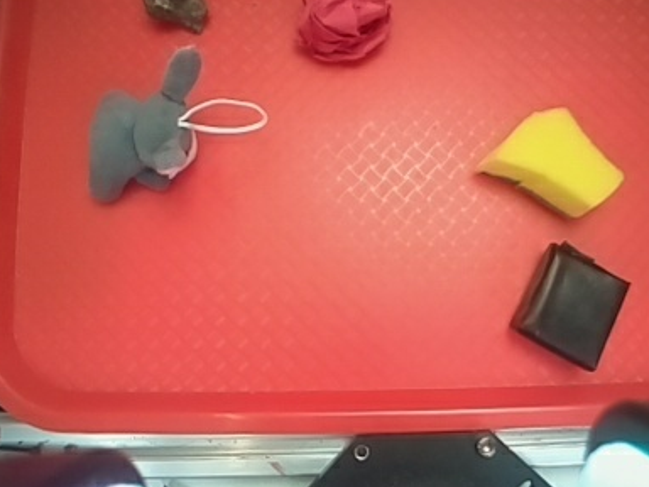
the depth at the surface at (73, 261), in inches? about 12.9 inches
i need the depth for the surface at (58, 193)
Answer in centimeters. about 33.3 centimeters
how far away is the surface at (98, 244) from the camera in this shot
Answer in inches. about 12.9 inches
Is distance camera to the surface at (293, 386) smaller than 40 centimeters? yes
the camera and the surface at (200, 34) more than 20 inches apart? no
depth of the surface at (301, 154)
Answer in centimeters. about 32.5 centimeters
